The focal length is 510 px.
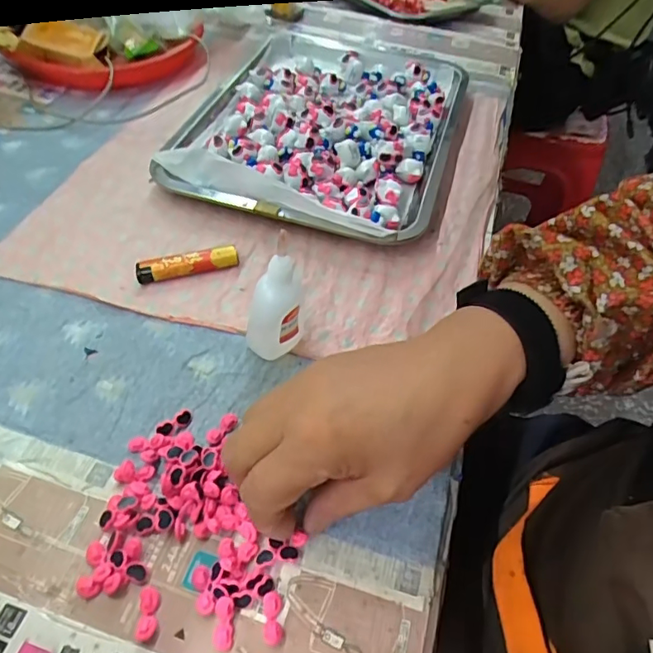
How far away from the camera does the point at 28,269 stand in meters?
0.408

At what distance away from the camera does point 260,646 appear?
10.19 inches

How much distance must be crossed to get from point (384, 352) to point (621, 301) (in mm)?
118

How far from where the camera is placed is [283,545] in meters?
0.284

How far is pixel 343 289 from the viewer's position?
41.5 centimetres

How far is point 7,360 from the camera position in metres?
0.354

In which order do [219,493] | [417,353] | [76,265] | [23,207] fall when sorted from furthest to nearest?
[23,207], [76,265], [219,493], [417,353]

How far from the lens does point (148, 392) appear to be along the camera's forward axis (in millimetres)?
347

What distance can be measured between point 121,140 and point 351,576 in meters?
0.471

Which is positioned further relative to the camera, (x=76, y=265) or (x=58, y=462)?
(x=76, y=265)

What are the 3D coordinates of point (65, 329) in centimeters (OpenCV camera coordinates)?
(-19.1, 0.2, 37.4)

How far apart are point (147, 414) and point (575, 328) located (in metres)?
0.263

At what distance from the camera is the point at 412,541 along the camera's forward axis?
0.297 metres

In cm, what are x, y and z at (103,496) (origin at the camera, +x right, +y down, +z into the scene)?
(-13.2, 10.0, 30.2)

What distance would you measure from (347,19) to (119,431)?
25.43 inches

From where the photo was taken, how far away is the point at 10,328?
37.2cm

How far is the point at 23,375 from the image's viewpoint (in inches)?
13.70

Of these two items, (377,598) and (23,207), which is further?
(23,207)

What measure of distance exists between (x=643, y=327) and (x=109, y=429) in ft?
1.039

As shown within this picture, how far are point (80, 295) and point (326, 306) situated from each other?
7.51 inches

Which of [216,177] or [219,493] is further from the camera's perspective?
[216,177]

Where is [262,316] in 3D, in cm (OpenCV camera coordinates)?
(-4.3, -0.6, 34.3)

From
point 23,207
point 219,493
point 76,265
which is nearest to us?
point 219,493
